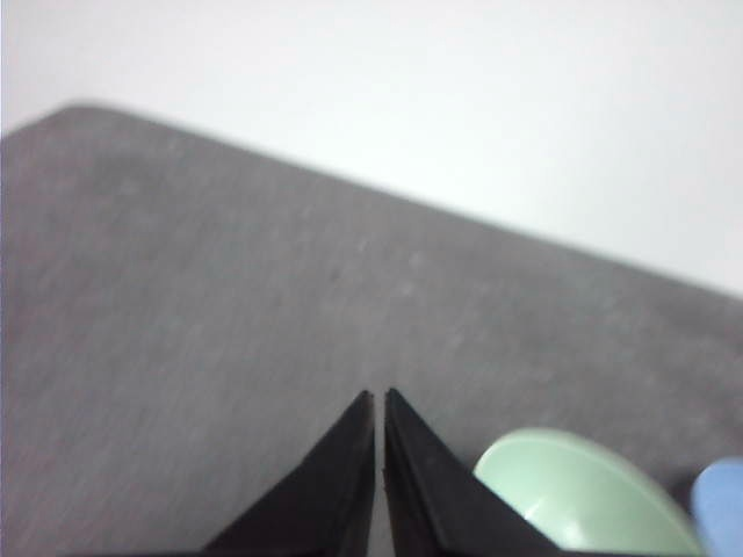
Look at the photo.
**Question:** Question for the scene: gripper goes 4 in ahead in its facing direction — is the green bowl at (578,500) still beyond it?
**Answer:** yes

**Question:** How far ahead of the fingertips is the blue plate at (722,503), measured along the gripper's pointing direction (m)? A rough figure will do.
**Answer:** 0.20 m

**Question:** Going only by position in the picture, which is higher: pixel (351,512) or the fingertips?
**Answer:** the fingertips

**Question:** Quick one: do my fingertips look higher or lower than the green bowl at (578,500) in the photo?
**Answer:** higher

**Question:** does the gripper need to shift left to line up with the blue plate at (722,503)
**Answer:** no

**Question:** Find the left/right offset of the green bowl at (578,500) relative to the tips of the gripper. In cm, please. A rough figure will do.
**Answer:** 12 cm right

